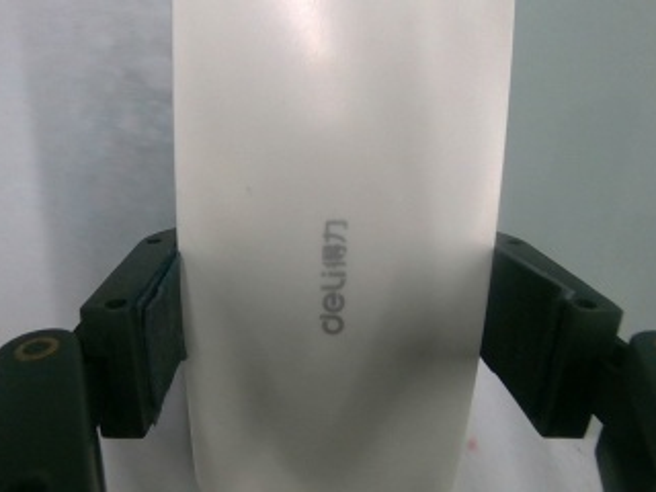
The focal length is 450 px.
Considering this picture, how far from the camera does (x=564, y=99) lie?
0.23 metres

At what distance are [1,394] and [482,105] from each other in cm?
8.5

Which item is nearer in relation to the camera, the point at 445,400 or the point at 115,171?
the point at 445,400

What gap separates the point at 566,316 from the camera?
0.07m

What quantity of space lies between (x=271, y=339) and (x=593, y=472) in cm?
17.3

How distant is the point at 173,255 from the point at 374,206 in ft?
0.13

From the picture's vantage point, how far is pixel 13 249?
0.400 ft

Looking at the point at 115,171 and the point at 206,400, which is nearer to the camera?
the point at 206,400

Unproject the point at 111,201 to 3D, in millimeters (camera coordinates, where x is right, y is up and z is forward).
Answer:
(-69, 14, 136)

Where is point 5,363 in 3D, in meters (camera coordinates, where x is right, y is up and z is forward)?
(-0.043, -0.016, 0.056)

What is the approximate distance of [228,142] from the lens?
0.08m

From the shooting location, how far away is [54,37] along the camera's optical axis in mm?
139

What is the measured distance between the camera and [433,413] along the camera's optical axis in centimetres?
9.6

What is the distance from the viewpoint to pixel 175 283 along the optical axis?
0.08m

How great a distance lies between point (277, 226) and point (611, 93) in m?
0.25

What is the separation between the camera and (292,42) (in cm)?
7.6

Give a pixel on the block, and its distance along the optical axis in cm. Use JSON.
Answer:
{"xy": [335, 206], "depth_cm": 8.2}
